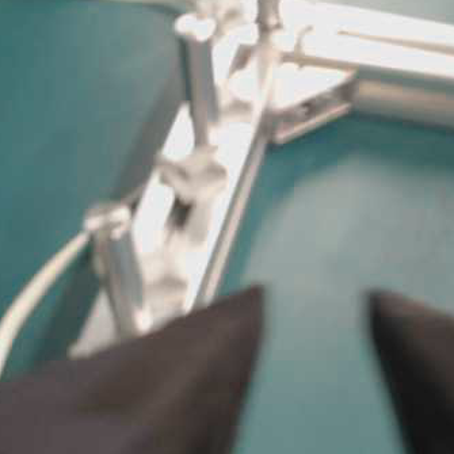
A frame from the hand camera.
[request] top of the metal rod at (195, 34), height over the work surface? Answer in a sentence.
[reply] Its top is 0.084 m up.
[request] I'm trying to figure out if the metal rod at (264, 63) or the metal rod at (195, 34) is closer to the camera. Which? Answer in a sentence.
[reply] Pretty sure it's the metal rod at (195, 34).
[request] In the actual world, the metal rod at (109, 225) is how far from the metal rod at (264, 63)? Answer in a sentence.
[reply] My estimate is 0.144 m.
